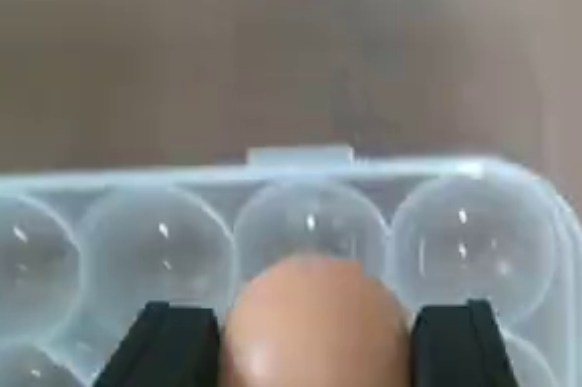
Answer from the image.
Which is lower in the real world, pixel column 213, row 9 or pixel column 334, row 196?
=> pixel column 213, row 9
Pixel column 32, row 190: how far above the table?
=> roughly 3 cm
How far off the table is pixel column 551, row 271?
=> roughly 3 cm
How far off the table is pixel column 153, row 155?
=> roughly 0 cm
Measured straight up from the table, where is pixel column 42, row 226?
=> roughly 2 cm
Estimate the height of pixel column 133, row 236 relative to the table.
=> roughly 2 cm
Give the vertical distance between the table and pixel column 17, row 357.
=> roughly 2 cm
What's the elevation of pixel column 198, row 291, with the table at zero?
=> roughly 2 cm
